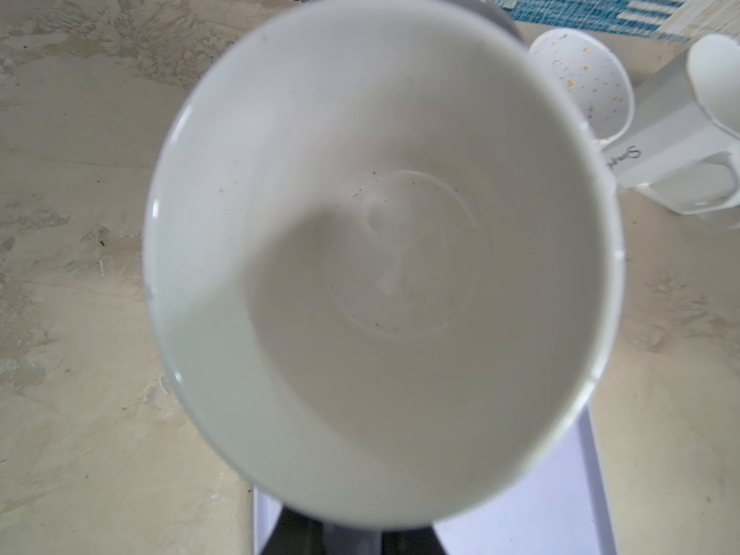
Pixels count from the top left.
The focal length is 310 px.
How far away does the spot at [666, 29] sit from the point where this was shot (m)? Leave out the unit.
0.412
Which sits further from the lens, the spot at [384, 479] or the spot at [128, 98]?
spot at [128, 98]
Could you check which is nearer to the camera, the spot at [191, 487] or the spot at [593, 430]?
spot at [191, 487]
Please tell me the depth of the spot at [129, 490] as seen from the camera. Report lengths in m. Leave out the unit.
0.208
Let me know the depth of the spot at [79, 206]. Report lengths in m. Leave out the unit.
0.233
